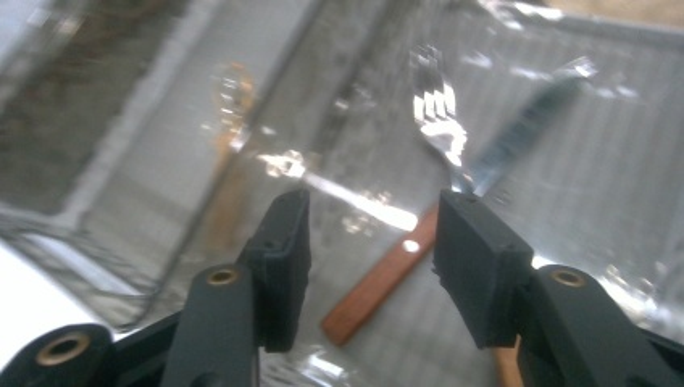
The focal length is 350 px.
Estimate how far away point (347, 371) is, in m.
0.18
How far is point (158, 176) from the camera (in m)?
0.25
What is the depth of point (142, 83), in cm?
26.5
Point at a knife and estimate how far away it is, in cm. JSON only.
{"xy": [533, 121], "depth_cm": 19.6}
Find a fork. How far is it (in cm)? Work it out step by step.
Position in the image: (442, 134)
Edge pixels: (420, 127), (454, 117)
Size in pixels = sqrt((454 - 420)^2 + (127 - 117)^2) = 35 px
Physical size ≈ 2.1 cm
Depth = focal length * physical size / size in pixels = 350 * 2.1 / 35 = 21.0 cm
